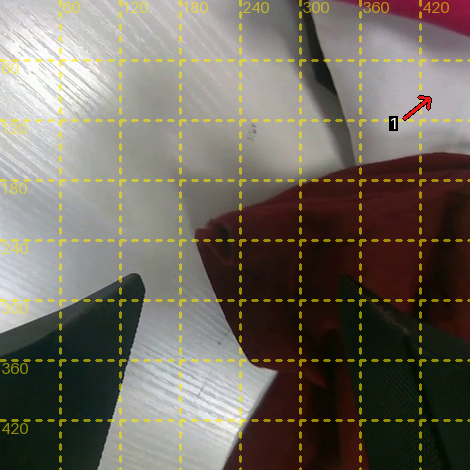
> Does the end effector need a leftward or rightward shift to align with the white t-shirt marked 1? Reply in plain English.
From the hand's current position, the white t-shirt marked 1 is to the right.
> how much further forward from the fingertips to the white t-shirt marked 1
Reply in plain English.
The gripper's remaining advance to be level with the white t-shirt marked 1 is 49 mm.
